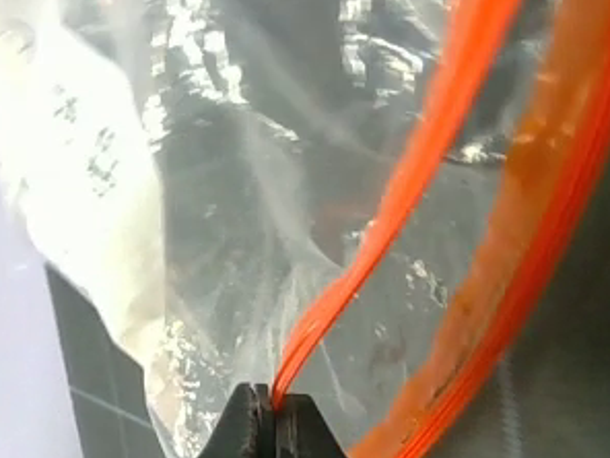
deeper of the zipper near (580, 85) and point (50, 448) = Point (50, 448)
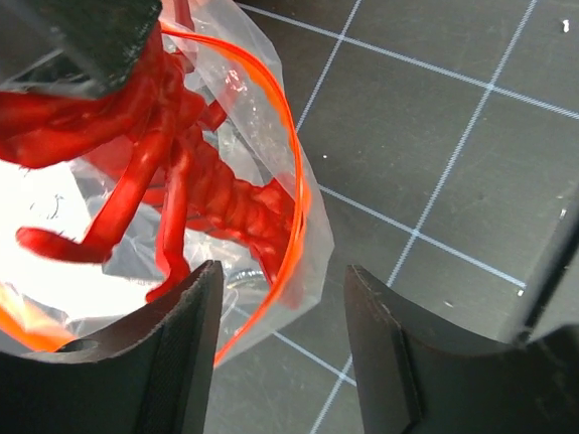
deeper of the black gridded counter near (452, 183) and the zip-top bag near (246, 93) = The black gridded counter
